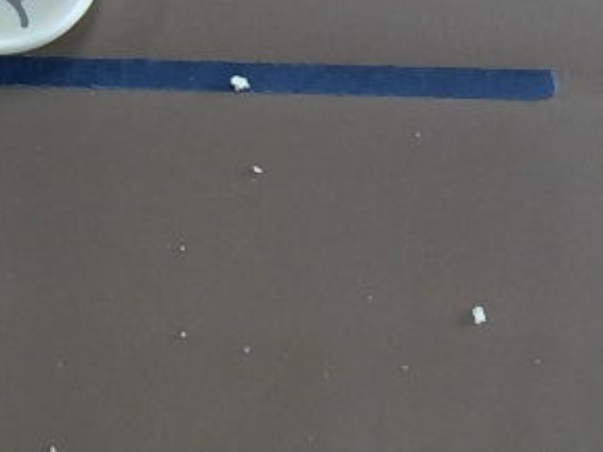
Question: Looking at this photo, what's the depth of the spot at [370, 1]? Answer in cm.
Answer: 31 cm.

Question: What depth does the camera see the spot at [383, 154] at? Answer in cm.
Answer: 31 cm.

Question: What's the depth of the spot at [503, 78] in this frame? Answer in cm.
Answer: 31 cm.

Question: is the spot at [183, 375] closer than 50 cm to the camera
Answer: Yep.

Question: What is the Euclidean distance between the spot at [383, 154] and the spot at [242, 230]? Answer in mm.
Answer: 51 mm.

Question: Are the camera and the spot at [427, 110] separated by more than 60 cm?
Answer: Nope.

